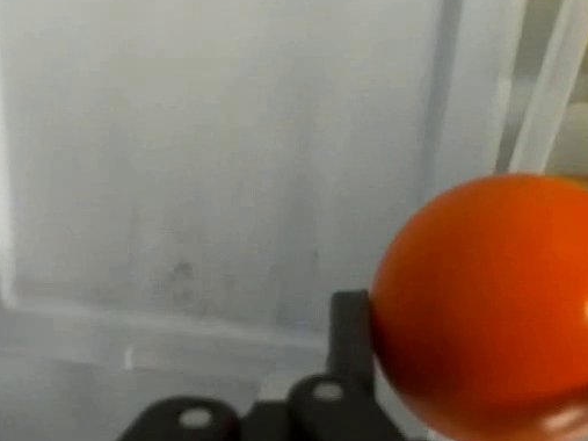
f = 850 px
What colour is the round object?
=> Orange-red
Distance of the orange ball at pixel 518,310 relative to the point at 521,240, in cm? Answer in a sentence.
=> From the point at 521,240 to the orange ball at pixel 518,310 it is 1.2 centimetres.
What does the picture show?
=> A close-up of a shiny, round object beside a black gripper, with a translucent whitish plastic surface behind them.
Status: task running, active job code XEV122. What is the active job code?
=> XEV122
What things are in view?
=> A shiny orange-red round object, a black gripper and a translucent whitish plastic surface are in view.
